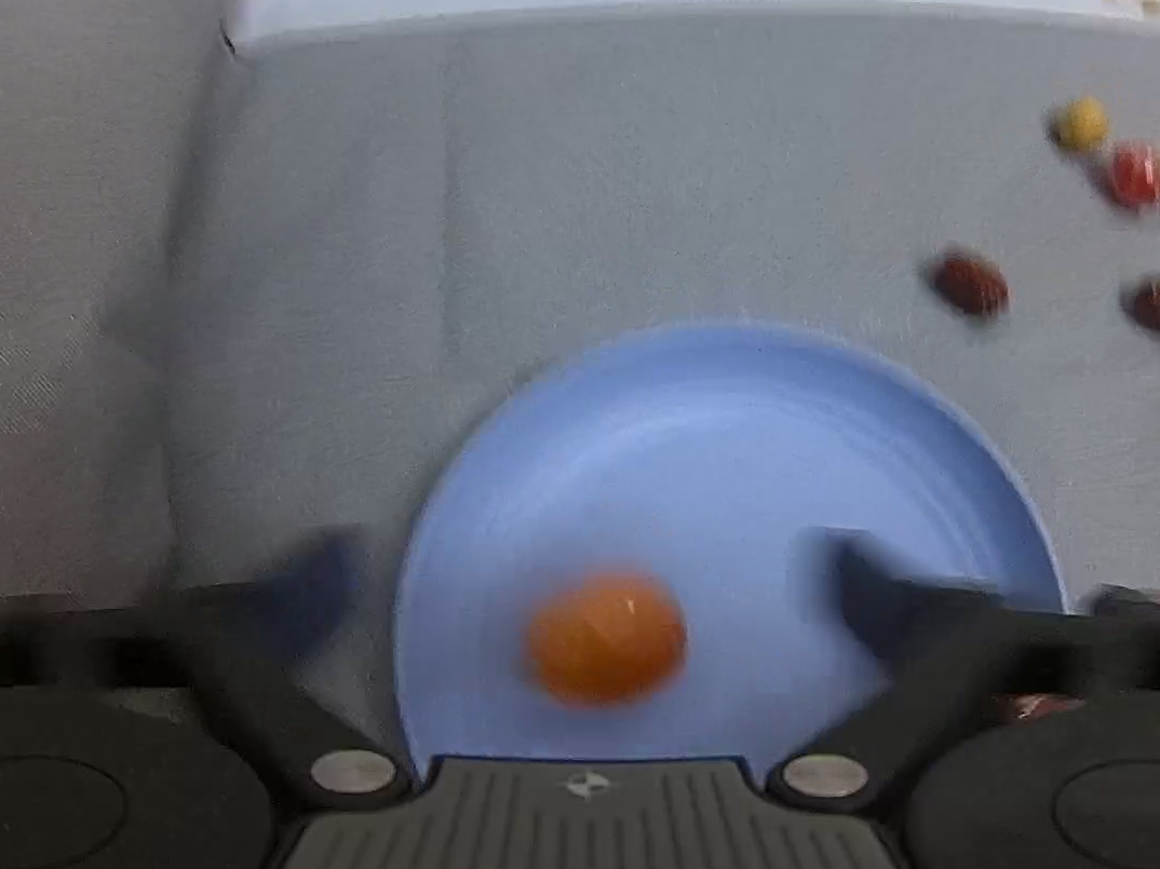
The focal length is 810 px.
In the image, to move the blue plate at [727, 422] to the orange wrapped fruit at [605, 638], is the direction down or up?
down
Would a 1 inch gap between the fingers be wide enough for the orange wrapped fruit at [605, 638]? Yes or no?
no
